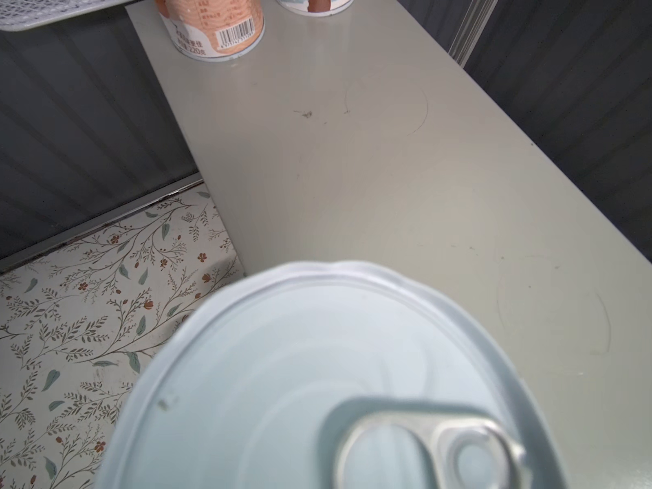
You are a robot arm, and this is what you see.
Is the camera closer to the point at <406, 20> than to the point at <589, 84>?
Yep.
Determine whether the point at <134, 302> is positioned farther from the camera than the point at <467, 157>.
Yep.
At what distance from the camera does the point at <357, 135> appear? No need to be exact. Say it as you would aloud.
Nineteen centimetres.
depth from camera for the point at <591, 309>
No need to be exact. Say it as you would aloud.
Sixteen centimetres.
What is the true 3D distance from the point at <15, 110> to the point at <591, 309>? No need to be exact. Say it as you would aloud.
Sixty-three centimetres.
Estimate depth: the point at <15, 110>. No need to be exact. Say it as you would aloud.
Thirty-five centimetres.
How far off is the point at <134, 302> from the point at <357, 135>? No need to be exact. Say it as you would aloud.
Forty-nine centimetres.
